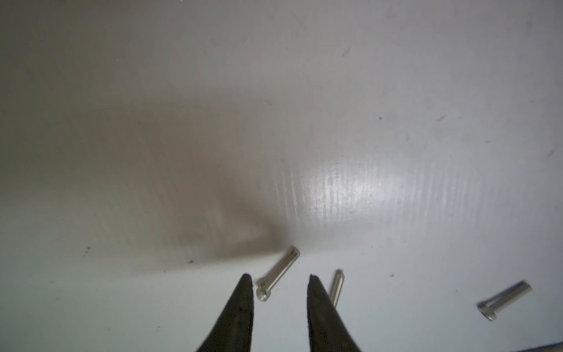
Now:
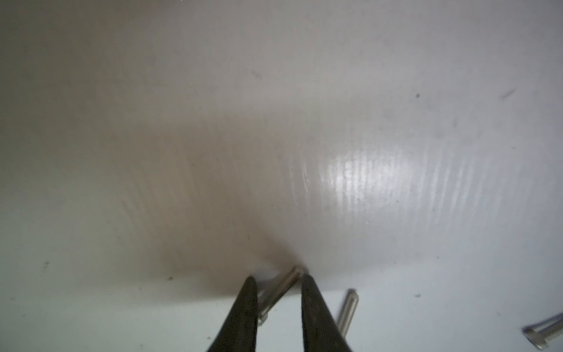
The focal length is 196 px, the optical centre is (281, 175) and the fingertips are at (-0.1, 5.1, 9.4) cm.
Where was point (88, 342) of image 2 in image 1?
[112, 323]
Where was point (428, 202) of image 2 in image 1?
[393, 196]
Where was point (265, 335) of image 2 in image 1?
[268, 313]
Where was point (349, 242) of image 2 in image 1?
[335, 227]
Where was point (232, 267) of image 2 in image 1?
[242, 249]
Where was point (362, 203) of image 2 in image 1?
[345, 197]
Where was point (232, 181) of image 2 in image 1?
[246, 178]
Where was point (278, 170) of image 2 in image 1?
[282, 171]
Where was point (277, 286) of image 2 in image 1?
[278, 265]
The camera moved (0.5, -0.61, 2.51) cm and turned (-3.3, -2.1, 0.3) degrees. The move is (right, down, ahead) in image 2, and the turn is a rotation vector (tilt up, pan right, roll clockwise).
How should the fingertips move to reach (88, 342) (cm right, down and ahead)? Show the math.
In image 1: (112, 323)
Lens distortion: small
Without the rotation = (112, 323) rotated by (3.3, 2.1, -0.3) degrees = (131, 303)
Disparity in x = 131 - 88 = 43 px
Pixels from centre = 131 - 281 = -150 px
Depth = (focal length × move right - pixels from centre × move ahead) / disparity = (196 × 0.5 - (-150) × 2.51) / 43 = (98 - (-376.5)) / 43 = 474.5 / 43 = 11.0 cm
Right of the camera ≈ -10.9 cm
Down from the camera ≈ 8.7 cm
From the fingertips = (right, down, depth) - fingertips = (-10.9, 8.7, 11.0) - (-0.1, 5.1, 9.4) = (-10.8, 3.6, 1.6) cm
Is that point where the fingertips would close? no
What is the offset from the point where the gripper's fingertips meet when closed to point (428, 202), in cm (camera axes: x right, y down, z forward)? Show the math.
In image 1: (393, 196)
Lens distortion: small
Without the rotation = (393, 196) rotated by (3.3, 2.1, -0.3) degrees = (402, 184)
Disparity in x = 402 - 428 = -26 px
Pixels from centre = 402 - 281 = 121 px
Depth = (focal length × move right - pixels from centre × move ahead) / disparity = (196 × 0.5 - 121 × 2.51) / (-26) = (98 - 303.71) / (-26) = -205.71 / (-26) = 7.9 cm
Right of the camera = (x - centre x) × depth / focal length = (428 - 281) × 7.9 / 196 = 5.9 cm
Down from the camera = (y - centre y) × depth / focal length = (202 - 175) × 7.9 / 196 = 1.1 cm
From the fingertips = (right, down, depth) - fingertips = (5.9, 1.1, 7.9) - (-0.1, 5.1, 9.4) = (6.0, -4.0, -1.5) cm
Is that point where the fingertips would close? no
